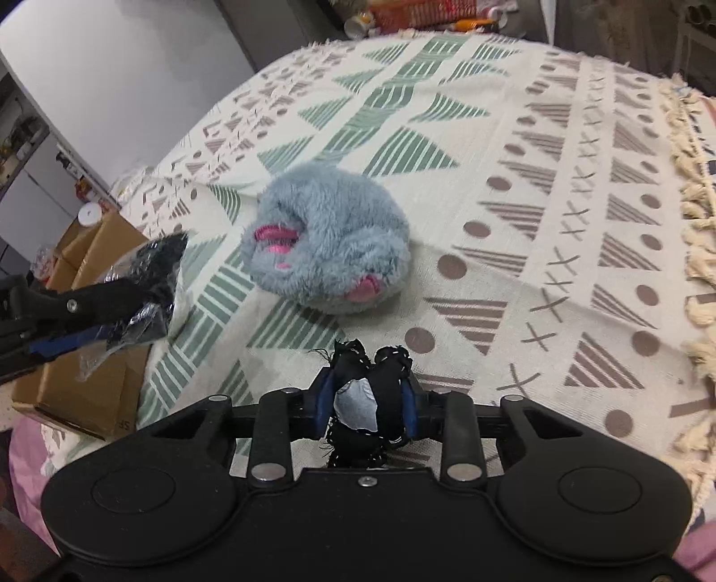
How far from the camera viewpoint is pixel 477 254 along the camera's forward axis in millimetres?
199

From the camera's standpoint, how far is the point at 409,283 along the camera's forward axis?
20.1 centimetres

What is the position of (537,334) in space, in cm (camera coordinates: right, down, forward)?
(9.1, 2.1, 16.3)

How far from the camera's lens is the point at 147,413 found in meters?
0.222

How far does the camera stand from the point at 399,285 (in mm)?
168

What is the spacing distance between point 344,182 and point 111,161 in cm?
144.4

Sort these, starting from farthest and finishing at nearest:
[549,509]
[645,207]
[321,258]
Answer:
[645,207], [321,258], [549,509]

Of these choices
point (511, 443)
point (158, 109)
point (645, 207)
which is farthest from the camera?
point (158, 109)

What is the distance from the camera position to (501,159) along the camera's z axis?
9.24 inches

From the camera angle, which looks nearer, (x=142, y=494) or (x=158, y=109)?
(x=142, y=494)

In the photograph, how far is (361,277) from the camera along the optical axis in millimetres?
155

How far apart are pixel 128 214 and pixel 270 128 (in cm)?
28.5

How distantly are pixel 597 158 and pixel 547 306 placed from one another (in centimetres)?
15.9

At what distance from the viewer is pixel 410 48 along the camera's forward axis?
40.1 centimetres

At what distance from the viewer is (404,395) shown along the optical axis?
115mm

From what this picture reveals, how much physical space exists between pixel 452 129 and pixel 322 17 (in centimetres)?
63.3

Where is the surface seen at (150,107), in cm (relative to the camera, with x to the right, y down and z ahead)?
(-93.9, -80.9, 104.7)

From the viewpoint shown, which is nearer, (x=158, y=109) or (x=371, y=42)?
(x=371, y=42)

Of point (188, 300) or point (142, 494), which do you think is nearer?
point (142, 494)

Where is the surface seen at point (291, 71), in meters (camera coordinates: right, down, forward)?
(-0.135, -0.398, 0.488)

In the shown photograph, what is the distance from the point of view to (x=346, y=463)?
119 mm

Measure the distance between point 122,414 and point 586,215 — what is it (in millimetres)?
394

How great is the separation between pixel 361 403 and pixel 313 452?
0.232ft
